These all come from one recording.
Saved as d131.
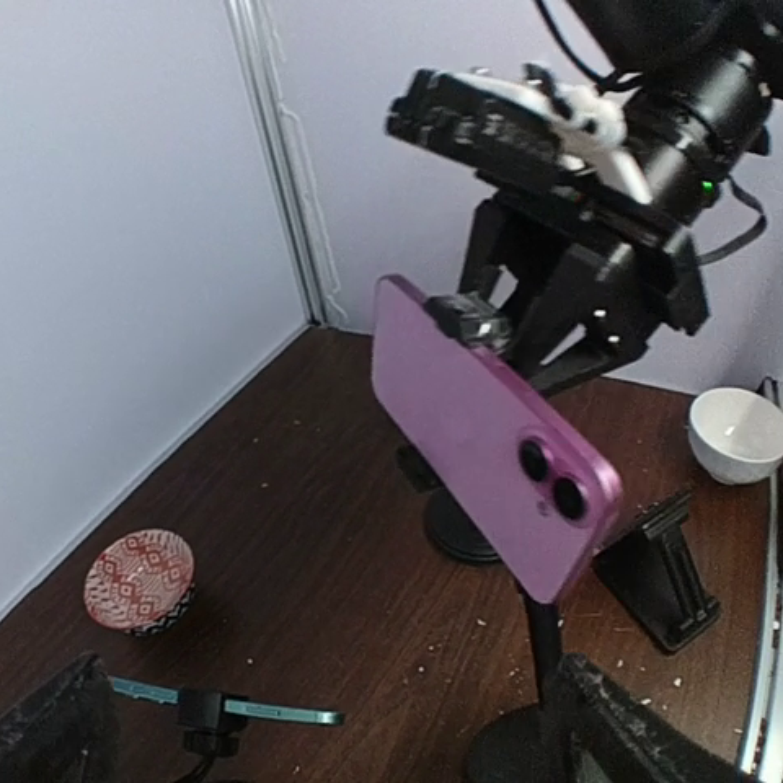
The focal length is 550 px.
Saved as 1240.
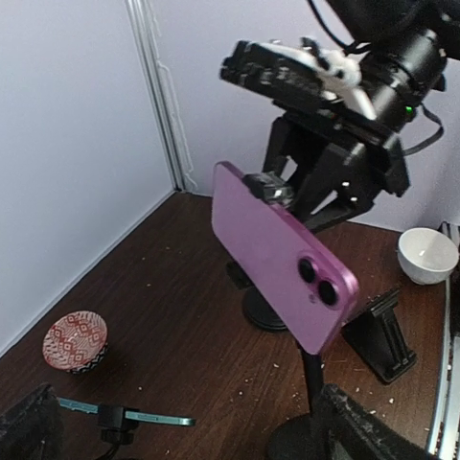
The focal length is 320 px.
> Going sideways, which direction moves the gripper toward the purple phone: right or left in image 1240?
Right.
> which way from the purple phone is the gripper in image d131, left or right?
Left.
